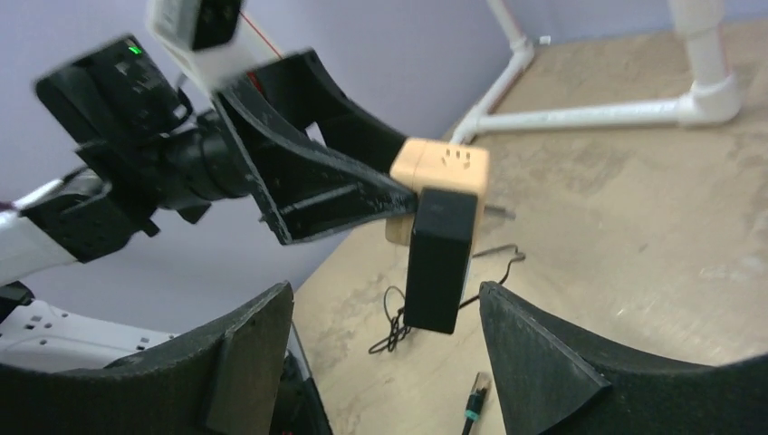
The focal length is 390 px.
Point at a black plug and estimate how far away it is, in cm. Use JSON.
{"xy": [439, 258], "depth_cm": 19.5}
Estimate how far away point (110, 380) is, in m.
0.053
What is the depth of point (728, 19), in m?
0.489
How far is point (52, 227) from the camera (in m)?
0.288
